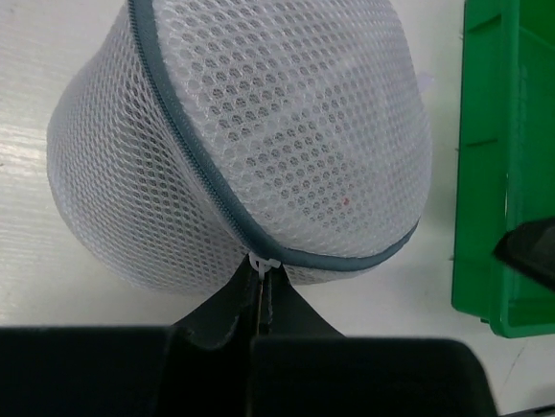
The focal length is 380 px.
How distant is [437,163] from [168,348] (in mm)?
396

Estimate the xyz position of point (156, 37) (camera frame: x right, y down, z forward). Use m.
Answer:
(-0.031, -0.044, 0.097)

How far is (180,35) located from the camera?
3.90 inches

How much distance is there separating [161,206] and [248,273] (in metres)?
0.040

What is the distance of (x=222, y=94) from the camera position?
10.3 centimetres

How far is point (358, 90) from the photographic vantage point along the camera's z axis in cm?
13.5

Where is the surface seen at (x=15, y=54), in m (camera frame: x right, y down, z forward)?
(-0.152, -0.090, 0.218)

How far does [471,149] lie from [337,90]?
0.313 metres

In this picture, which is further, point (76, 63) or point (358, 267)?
point (76, 63)

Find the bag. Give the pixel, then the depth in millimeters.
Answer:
(262, 109), 110 millimeters

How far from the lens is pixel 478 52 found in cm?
38.7

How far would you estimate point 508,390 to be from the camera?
43.1cm

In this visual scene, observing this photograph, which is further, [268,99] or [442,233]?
[442,233]

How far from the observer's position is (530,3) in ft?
1.373

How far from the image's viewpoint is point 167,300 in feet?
0.827

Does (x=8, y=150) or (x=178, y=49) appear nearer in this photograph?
(x=178, y=49)

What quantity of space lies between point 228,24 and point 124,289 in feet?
0.621

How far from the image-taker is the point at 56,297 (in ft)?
0.729
